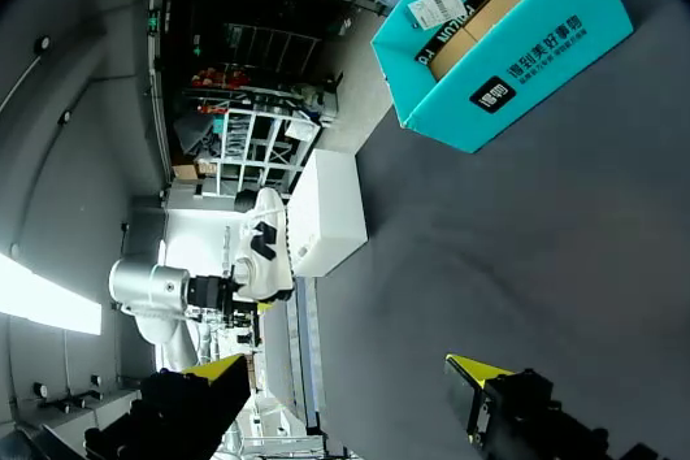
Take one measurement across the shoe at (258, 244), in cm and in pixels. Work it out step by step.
Real span ~ 11.5 cm
Opposite edges: (237, 247), (287, 242)
Apparent span = sqrt((287 - 237)**2 + (247 - 242)**2) = 50 px
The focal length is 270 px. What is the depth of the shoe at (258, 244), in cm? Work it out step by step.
Depth = focal length * real span / apparent span = 270 * 11.5 / 50 = 62.1 cm
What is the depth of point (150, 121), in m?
2.962
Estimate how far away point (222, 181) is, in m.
4.844
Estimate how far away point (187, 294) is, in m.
0.500
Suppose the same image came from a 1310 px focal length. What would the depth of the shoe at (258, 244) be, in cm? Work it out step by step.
Depth = focal length * real span / apparent span = 1310 * 11.5 / 50 = 301.3 cm
